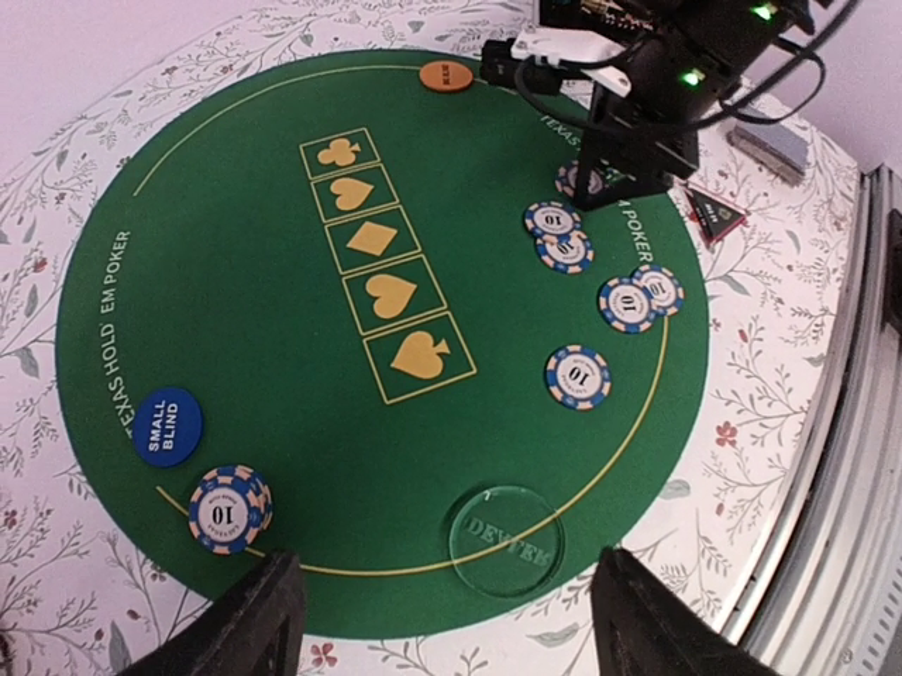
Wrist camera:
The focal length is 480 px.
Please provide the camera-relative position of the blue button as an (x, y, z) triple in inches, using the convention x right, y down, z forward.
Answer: (-6.4, 2.2, 9.6)
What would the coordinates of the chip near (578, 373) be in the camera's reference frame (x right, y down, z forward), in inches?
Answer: (3.1, 1.0, 11.0)
